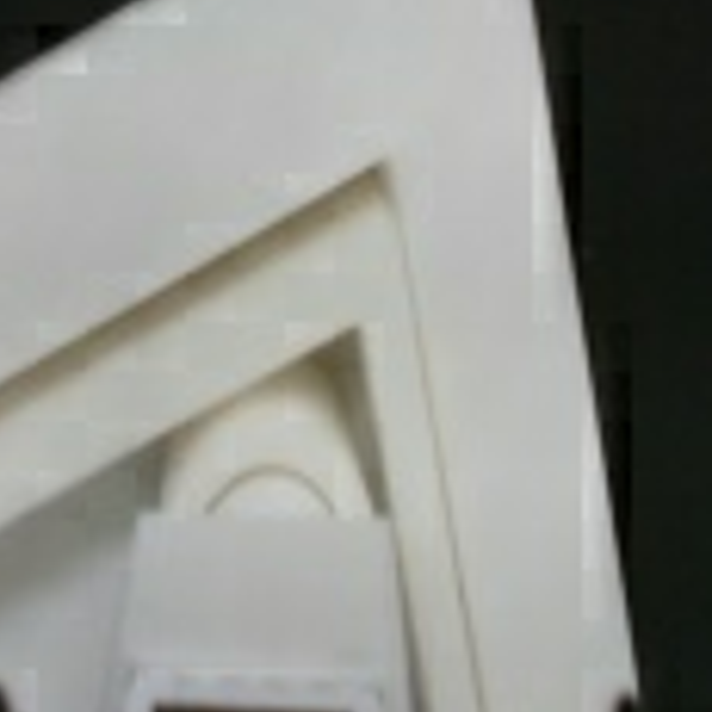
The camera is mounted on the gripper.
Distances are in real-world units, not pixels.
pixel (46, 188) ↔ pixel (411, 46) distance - 1.9 in.
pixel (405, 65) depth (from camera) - 5.1 in.
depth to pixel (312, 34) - 5.0 in.
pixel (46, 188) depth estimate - 4.8 in.
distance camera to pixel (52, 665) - 6.2 in.
